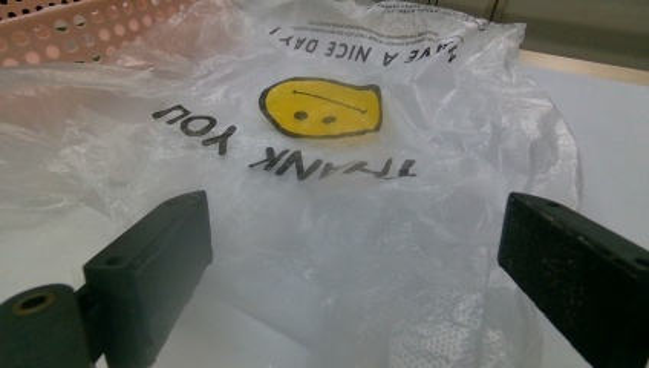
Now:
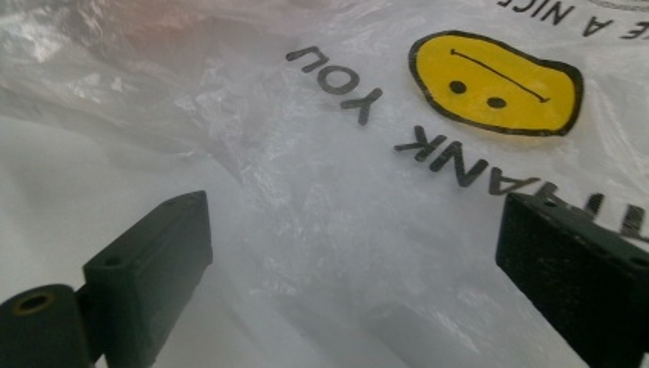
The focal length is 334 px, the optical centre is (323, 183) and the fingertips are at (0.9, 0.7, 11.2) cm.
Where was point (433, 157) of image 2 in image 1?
[279, 165]
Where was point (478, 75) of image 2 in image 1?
[315, 104]
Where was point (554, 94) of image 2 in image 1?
[370, 106]
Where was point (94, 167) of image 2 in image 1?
out of view
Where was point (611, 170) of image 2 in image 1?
[403, 144]
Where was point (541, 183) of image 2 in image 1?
[355, 163]
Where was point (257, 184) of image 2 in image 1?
[124, 213]
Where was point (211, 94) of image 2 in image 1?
[75, 147]
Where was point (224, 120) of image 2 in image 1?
[89, 167]
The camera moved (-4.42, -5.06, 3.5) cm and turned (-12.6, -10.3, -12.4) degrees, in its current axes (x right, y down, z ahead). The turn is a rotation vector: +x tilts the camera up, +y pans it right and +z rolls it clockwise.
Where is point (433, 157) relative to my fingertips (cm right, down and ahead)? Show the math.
Same point in image 1: (279, 165)
Lens distortion: small
With the camera's turn undone = (279, 165) rotated by (12.6, 10.3, 12.4) degrees = (352, 87)
Disparity in x = 352 − 433 = -81 px
Pixels from centre = 352 − 323 = 29 px
Depth = (focal length × move right − pixels from centre × move ahead) / disparity = (334 × (-4.42) − 29 × 3.5) / (-81) = (-1476.28 − 101.5) / (-81) = -1577.78 / (-81) = 19.5 cm
Right of the camera = (x − centre x) × depth / focal length = (433 − 323) × 19.5 / 334 = 6.4 cm
Down from the camera = (y − centre y) × depth / focal length = (157 − 183) × 19.5 / 334 = -1.5 cm
From the fingertips = (right, down, depth) − fingertips = (6.4, -1.5, 19.5) − (0.9, 0.7, 11.2) = (5.5, -2.2, 8.3) cm
Between the fingers? no
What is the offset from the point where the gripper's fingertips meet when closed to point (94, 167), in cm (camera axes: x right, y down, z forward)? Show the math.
Same point in image 1: out of view, so can't triangulate
Estimated depth ≈ 19.9 cm
Right of the camera ≈ -13.8 cm
Down from the camera ≈ -0.9 cm
From the fingertips = (right, down, depth) − fingertips = (-13.8, -0.9, 19.9) − (0.9, 0.7, 11.2) = (-14.7, -1.6, 8.7) cm
Between the fingers? no
